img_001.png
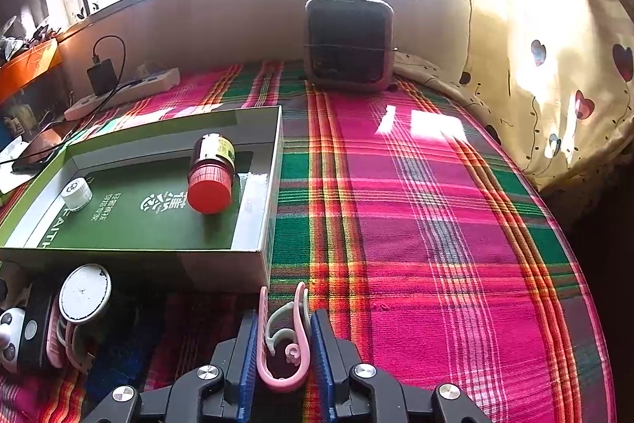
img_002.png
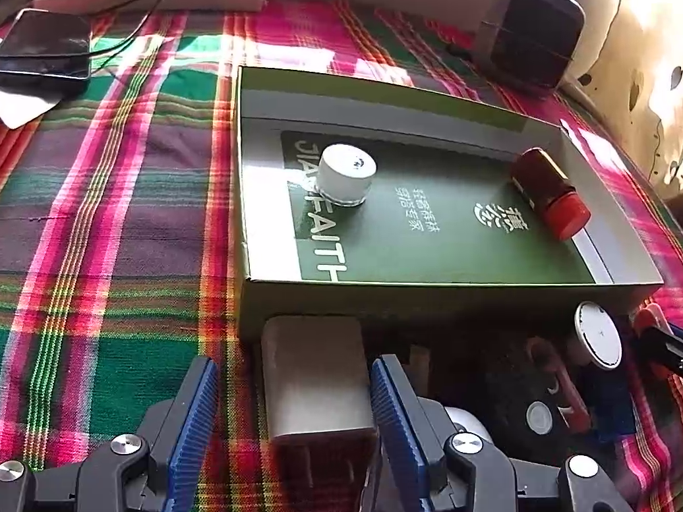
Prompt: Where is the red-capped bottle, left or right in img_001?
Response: left

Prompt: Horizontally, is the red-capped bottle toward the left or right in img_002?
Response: right

